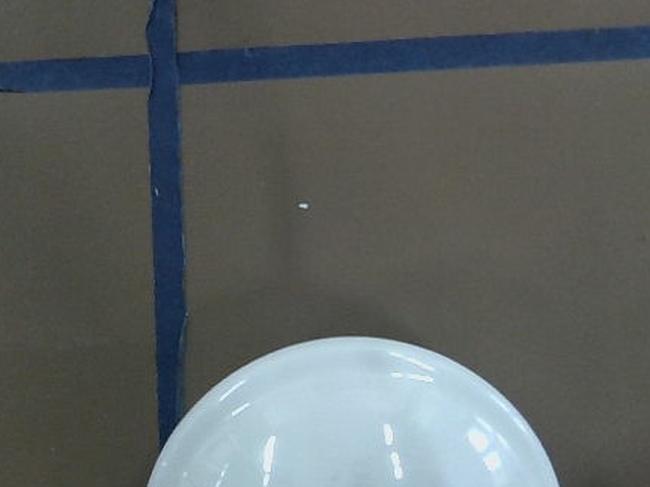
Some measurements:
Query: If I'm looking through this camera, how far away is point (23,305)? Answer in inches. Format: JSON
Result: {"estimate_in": 8.1}
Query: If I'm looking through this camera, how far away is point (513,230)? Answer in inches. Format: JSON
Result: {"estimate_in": 8.1}
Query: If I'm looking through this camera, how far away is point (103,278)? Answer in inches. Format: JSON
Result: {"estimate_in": 8.1}
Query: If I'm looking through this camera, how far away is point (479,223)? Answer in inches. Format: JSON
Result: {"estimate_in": 8.1}
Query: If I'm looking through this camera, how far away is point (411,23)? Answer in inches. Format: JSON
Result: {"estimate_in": 8.3}
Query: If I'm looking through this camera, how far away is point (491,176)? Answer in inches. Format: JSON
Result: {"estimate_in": 8.1}
